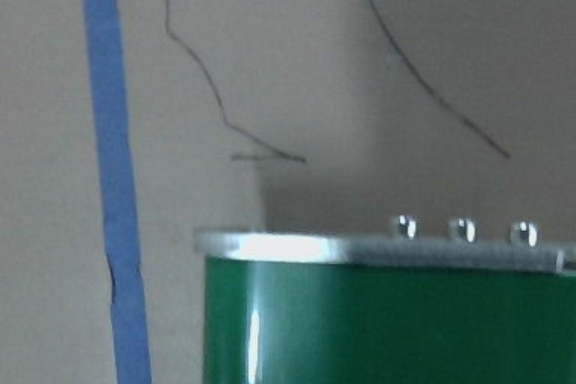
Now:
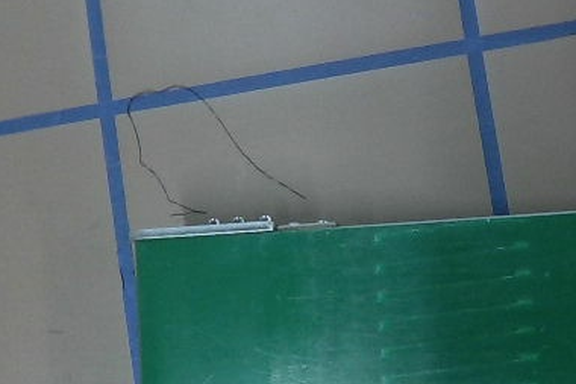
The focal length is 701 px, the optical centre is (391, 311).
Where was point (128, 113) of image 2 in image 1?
out of view
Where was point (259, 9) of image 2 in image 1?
out of view
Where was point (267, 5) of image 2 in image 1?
out of view
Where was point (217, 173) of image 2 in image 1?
[334, 81]
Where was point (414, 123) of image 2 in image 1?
out of view
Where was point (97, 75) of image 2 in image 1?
out of view
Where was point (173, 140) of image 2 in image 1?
out of view
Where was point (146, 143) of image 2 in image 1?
out of view
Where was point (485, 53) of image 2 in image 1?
out of view
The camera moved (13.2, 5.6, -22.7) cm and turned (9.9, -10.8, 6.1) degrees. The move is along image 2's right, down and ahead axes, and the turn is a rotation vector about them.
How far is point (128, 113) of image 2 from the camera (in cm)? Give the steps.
Same point in image 1: out of view, so can't triangulate
Depth ≈ 45.9 cm
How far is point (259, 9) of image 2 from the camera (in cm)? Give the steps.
Same point in image 1: out of view, so can't triangulate
Depth ≈ 45.6 cm
